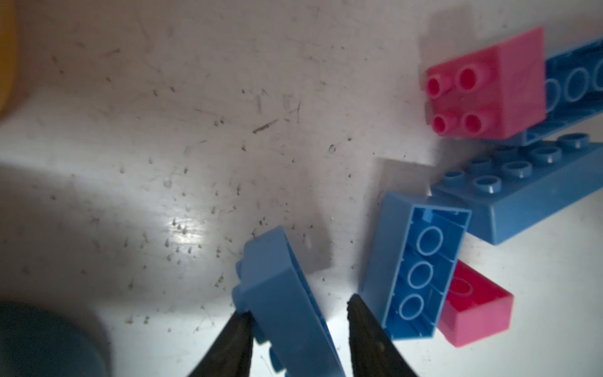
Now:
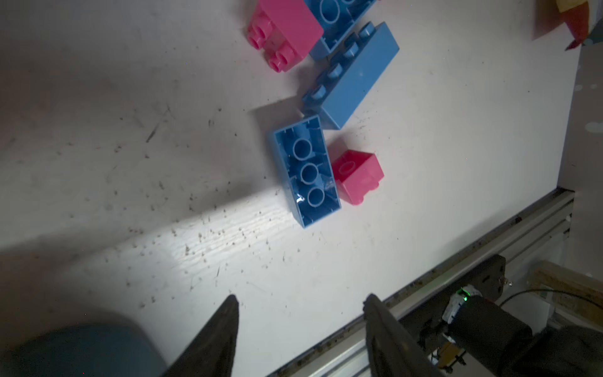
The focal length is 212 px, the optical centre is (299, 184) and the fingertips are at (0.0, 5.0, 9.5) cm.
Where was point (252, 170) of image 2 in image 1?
[344, 226]
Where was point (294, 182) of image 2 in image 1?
[398, 276]
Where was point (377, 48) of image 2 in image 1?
[585, 171]
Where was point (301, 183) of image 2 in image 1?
[404, 281]
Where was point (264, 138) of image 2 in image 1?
[376, 196]
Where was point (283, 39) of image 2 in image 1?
[493, 102]
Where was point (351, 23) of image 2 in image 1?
[562, 123]
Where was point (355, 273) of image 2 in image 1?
out of view
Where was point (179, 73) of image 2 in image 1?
[331, 77]
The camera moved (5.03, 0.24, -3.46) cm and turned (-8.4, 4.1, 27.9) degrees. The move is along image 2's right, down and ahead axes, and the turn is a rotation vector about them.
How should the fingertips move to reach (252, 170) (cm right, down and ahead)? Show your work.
In image 1: (344, 226)
Lens distortion: small
With the camera's turn undone = (344, 226) rotated by (8.4, -4.1, -27.9) degrees = (335, 174)
Disparity in x = 335 - 252 = 83 px
Pixels from centre = 335 - 299 = 36 px
Depth = (focal length * move right - pixels from centre * move ahead) / disparity = (212 * 5.03 - 36 * (-3.46)) / 83 = (1066.36 - (-124.56)) / 83 = 1190.92 / 83 = 14.3 cm
Right of the camera = (x - centre x) * depth / focal length = (252 - 299) * 14.3 / 212 = -3.2 cm
Down from the camera = (y - centre y) * depth / focal length = (170 - 184) * 14.3 / 212 = -0.9 cm
Offset = (right, down, depth) - fingertips = (-3.2, -0.9, 14.3) - (0.0, 5.0, 9.5) = (-3.2, -5.9, 4.8) cm
Would the fingertips close on that exact spot? no
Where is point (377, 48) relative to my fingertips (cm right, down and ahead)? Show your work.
In image 1: (585, 171)
Lens distortion: small
With the camera's turn undone = (585, 171) rotated by (8.4, -4.1, -27.9) degrees = (518, 16)
Disparity in x = 518 - 377 = 141 px
Pixels from centre = 518 - 299 = 219 px
Depth = (focal length * move right - pixels from centre * move ahead) / disparity = (212 * 5.03 - 219 * (-3.46)) / 141 = (1066.36 - (-757.74)) / 141 = 1824.1 / 141 = 12.9 cm
Right of the camera ≈ 4.8 cm
Down from the camera ≈ -7.7 cm
Offset = (right, down, depth) - fingertips = (4.8, -7.7, 12.9) - (0.0, 5.0, 9.5) = (4.8, -12.7, 3.4) cm
Would the fingertips close on that exact spot? no
